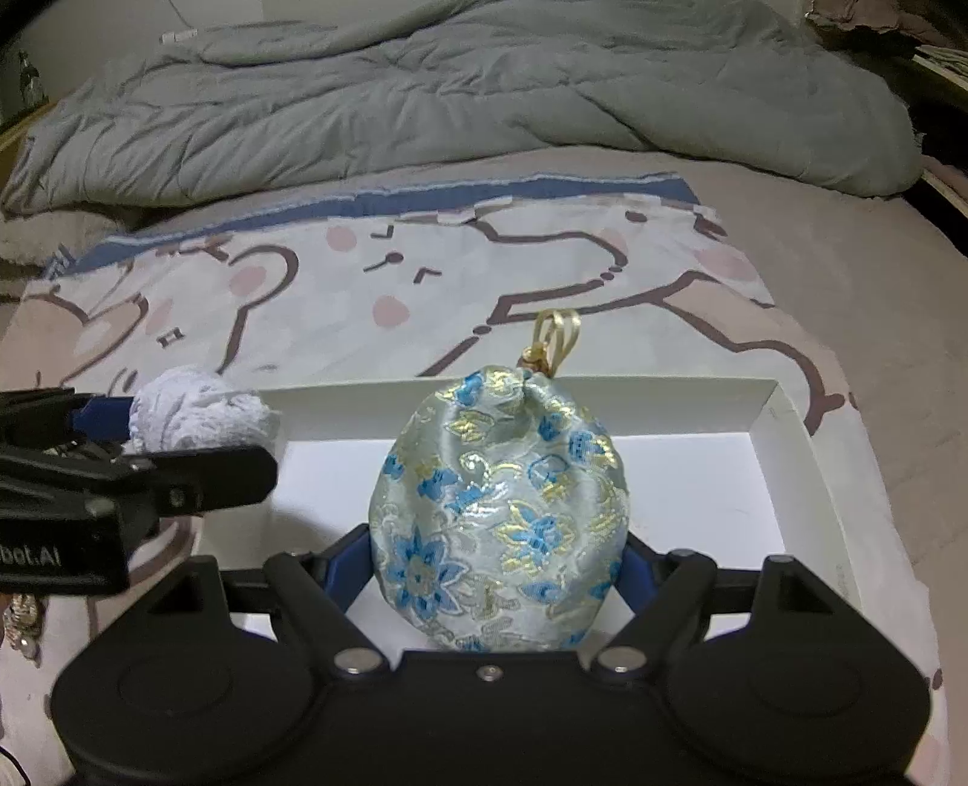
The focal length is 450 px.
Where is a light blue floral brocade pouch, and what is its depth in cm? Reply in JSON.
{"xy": [499, 506], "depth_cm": 11.8}
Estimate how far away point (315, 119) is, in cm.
50.3
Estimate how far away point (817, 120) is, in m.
0.513
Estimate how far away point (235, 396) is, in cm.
13.2
